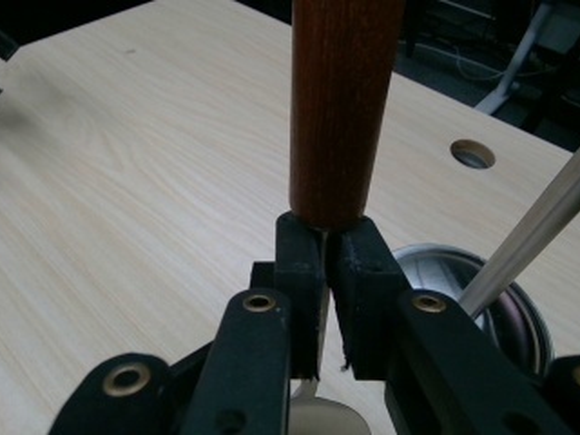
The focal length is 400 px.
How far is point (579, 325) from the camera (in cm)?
30.9
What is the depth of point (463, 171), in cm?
41.7
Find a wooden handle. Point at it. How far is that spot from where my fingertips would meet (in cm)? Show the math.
Where the fingertips would meet: at (318, 240), depth ≈ 11.2 cm
Wooden handle: at (345, 29), depth ≈ 6.6 cm
Ahead = object depth - fingertip depth = 6.6 - 11.2 = -4.6 cm
Right of the fingertips ≈ 0.1 cm
Down from the fingertips ≈ -3.8 cm
Straight-line distance = √(ahead² + right² + down²) = √((-4.6)² + 0.1² + (-3.8)²) = 6.0 cm
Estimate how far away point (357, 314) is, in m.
0.076
